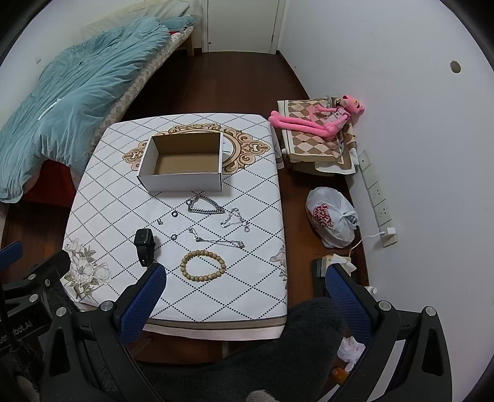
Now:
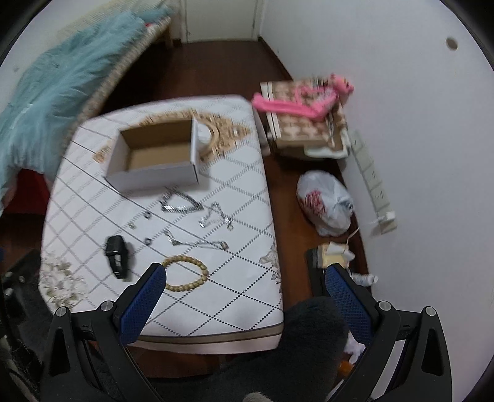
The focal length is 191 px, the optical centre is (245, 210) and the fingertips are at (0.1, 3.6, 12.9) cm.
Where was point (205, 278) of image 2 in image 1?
[222, 271]
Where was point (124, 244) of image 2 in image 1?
[152, 237]
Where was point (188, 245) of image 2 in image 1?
[210, 242]
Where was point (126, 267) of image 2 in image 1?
[152, 257]
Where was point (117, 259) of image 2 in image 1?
[144, 249]
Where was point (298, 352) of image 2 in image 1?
[300, 343]
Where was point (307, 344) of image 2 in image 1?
[307, 336]
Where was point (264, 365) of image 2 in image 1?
[268, 356]
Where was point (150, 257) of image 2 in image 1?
[174, 250]
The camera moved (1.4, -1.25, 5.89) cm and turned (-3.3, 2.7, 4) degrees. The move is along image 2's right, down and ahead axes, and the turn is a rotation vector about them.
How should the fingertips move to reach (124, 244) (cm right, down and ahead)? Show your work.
In image 1: (152, 237)
Lens distortion: too large to triangulate
Estimated depth ≈ 28.2 cm
Right of the camera ≈ -21.3 cm
Down from the camera ≈ 6.0 cm
Offset = (right, down, depth) - fingertips = (-21.3, 6.0, 28.2) - (0.1, 3.6, 12.9) = (-21.4, 2.4, 15.3) cm
Would the fingertips close on that exact spot? no
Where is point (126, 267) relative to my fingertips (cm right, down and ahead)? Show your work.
In image 1: (152, 257)
Lens distortion: too large to triangulate
Estimated depth ≈ 28.0 cm
Right of the camera ≈ -21.2 cm
Down from the camera ≈ 10.1 cm
Offset = (right, down, depth) - fingertips = (-21.2, 10.1, 28.0) - (0.1, 3.6, 12.9) = (-21.3, 6.5, 15.1) cm
Would the fingertips close on that exact spot? no
